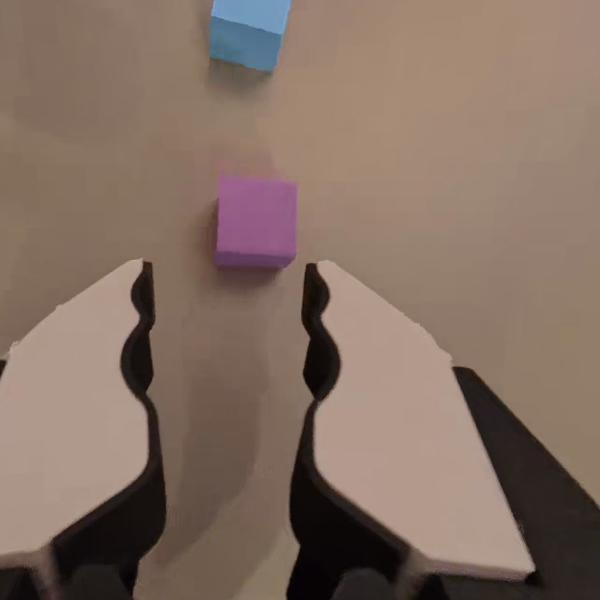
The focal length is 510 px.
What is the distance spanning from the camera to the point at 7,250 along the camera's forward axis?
0.560 feet

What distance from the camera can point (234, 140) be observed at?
0.192 meters

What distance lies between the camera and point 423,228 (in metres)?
0.204

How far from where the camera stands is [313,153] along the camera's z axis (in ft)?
0.648

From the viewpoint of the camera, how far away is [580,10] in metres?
0.224

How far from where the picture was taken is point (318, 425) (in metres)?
0.081

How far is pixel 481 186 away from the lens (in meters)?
0.210

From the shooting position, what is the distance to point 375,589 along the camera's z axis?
59 millimetres

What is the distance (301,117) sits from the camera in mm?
198

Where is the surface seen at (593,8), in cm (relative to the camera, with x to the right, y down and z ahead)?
(11.5, -11.7, 22.6)
